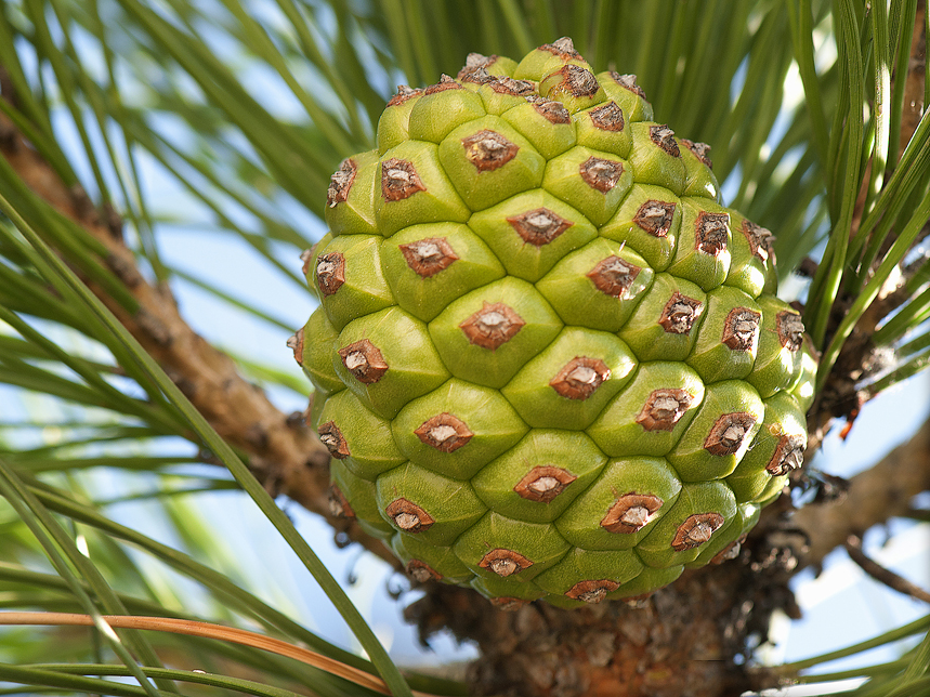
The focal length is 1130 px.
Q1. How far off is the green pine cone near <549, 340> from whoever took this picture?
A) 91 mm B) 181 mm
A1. B)

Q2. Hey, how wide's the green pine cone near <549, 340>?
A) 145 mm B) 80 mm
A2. B)

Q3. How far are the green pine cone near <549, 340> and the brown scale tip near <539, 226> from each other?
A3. 18 mm

